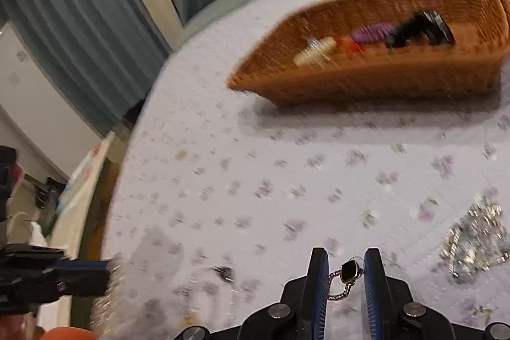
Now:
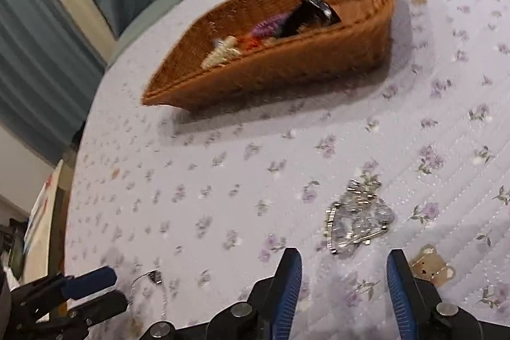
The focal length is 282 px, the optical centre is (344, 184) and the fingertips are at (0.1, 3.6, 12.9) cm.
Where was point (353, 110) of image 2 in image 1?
[468, 134]
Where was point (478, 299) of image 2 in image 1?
out of view
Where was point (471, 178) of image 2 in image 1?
out of view
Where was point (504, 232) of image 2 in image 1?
out of view
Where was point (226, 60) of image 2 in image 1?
[326, 59]
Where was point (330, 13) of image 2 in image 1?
[447, 32]
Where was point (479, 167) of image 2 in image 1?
out of view
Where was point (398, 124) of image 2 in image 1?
out of view
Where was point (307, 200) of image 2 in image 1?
[423, 219]
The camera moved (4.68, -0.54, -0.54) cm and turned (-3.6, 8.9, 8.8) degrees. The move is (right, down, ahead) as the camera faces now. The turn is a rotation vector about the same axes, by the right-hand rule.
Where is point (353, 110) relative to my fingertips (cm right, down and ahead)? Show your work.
Same point in image 1: (468, 134)
Lens distortion: too large to triangulate
Depth by eye: about 20.2 cm
Right of the camera: about 0.6 cm
Down from the camera: about -5.5 cm
Offset = (right, down, depth) - fingertips = (0.6, -5.5, 20.2) - (0.1, 3.6, 12.9) = (0.5, -9.1, 7.3) cm
Would the fingertips close on that exact spot? no
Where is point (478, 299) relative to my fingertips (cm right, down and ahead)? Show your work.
Same point in image 1: out of view, so can't triangulate
Depth by eye: about 11.3 cm
Right of the camera: about 6.3 cm
Down from the camera: about 5.3 cm
Offset = (right, down, depth) - fingertips = (6.3, 5.3, 11.3) - (0.1, 3.6, 12.9) = (6.2, 1.7, -1.6) cm
Would the fingertips close on that exact spot? no
